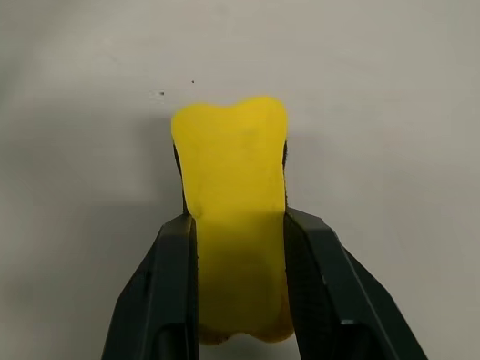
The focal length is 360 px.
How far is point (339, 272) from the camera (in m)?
0.068
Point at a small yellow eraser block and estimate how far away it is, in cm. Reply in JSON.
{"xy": [230, 146], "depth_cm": 10.1}
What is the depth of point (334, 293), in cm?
6.5
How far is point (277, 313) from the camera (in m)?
0.089
